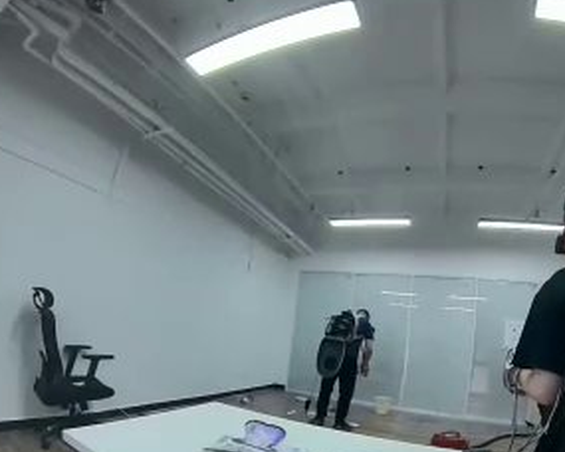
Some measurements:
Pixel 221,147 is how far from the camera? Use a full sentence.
Seen from the camera, pixel 221,147 lies at a depth of 389.6 centimeters.

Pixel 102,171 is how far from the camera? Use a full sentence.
Seen from the camera, pixel 102,171 lies at a depth of 272.1 centimeters.

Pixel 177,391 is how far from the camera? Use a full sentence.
Seen from the camera, pixel 177,391 lies at a depth of 302.9 centimeters.

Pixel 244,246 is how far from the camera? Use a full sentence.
Seen from the camera, pixel 244,246 lies at a depth of 450.1 centimeters.

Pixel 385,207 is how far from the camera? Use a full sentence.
Seen from the camera, pixel 385,207 lies at a depth of 514.5 centimeters.

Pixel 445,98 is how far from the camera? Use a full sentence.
Seen from the camera, pixel 445,98 lies at a depth of 296.2 centimeters.

